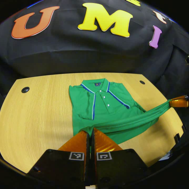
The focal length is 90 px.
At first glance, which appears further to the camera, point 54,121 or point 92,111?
point 92,111

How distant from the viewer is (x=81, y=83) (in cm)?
45.0

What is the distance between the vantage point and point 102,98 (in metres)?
0.385

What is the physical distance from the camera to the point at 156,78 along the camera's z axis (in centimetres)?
77.0

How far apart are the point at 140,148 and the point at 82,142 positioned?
0.264 m

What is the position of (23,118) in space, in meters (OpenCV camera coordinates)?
(-0.284, 0.107, 0.234)

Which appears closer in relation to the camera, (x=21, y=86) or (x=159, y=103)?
(x=21, y=86)

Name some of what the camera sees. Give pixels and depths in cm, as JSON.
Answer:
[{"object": "table", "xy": [40, 113], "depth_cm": 27.3}]

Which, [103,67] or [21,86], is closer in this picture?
[21,86]

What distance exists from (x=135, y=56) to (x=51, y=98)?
2.135 ft

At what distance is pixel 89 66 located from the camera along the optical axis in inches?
21.26

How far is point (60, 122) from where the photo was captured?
262mm

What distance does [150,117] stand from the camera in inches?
8.49

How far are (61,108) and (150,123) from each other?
37.8 centimetres

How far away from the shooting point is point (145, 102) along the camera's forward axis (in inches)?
16.36

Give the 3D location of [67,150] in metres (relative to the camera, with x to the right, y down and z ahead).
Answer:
(-0.031, 0.074, 0.074)

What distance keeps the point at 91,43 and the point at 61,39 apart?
174mm

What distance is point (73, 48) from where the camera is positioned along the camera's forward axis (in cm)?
40.8
